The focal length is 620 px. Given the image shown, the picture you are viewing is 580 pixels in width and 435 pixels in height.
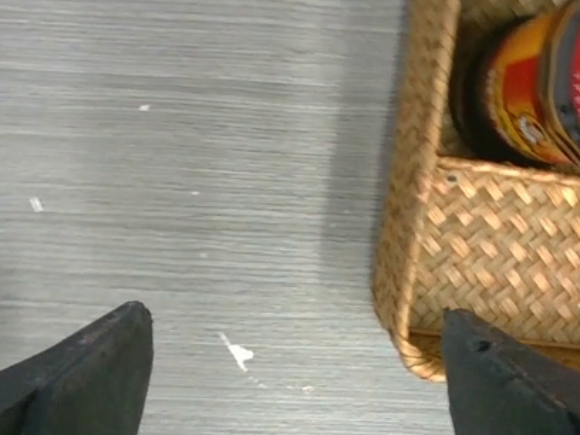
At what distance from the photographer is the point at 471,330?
0.123 m

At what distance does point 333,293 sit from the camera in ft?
0.992

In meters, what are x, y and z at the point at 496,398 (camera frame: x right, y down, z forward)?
(0.036, 0.032, 0.105)

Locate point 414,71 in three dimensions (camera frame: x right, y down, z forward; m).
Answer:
(0.052, -0.060, 0.257)

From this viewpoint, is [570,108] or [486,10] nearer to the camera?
[570,108]

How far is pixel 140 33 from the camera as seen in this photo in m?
0.285

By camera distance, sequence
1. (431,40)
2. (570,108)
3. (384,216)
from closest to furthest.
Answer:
(570,108) → (431,40) → (384,216)

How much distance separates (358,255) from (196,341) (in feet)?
0.300

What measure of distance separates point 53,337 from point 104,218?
2.60 inches

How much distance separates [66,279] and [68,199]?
39mm

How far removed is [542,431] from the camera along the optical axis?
85mm

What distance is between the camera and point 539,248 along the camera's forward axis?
0.298 m

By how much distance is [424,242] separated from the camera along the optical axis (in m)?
0.297

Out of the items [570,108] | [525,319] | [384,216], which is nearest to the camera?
[570,108]

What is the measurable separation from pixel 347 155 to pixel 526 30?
10.2cm

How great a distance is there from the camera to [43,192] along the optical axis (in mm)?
295

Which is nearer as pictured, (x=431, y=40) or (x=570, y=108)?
(x=570, y=108)

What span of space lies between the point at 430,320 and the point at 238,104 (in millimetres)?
140

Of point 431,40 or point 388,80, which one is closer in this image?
point 431,40

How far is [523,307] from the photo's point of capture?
0.302 m

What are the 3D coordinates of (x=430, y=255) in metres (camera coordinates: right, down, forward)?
(0.069, 0.019, 0.298)

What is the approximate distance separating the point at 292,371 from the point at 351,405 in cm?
3.6

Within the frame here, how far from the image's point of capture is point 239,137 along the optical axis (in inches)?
11.50
